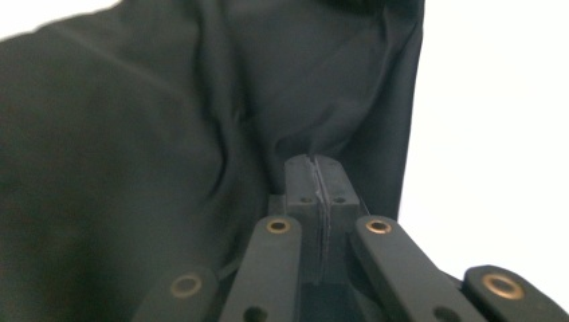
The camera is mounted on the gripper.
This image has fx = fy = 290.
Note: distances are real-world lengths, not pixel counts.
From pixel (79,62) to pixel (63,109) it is 0.032 meters.
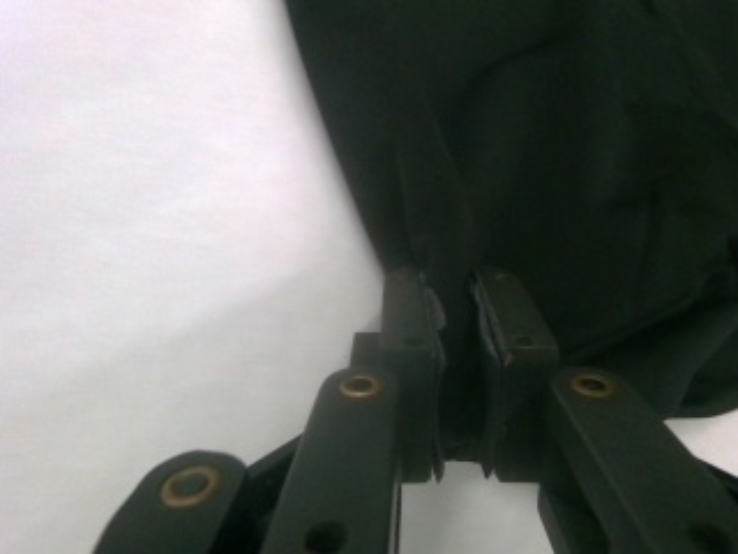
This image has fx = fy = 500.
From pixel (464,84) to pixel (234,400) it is 0.100 meters.
